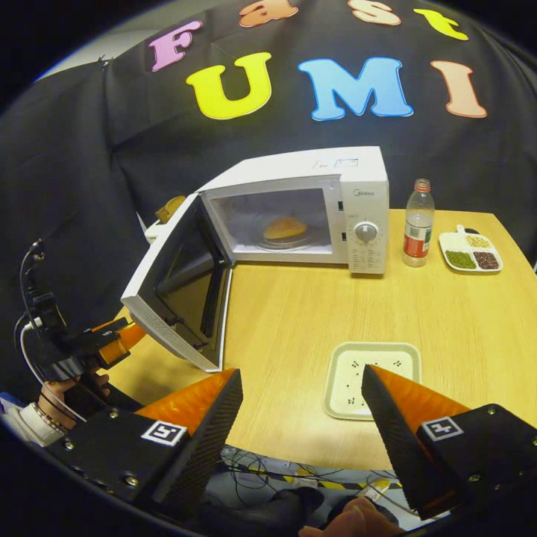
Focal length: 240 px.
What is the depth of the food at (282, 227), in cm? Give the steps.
Actual span ~ 10.9 cm
Endpoints: (263, 232), (304, 223)
Span in the image = sqrt((304 - 263)**2 + (232 - 223)**2) = 42 px
Distance from the camera = focal length * actual span / span in the image = 240 * 10.9 / 42 = 62.3 cm
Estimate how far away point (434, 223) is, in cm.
62.3
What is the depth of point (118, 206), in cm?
80.1
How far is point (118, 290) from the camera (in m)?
0.978
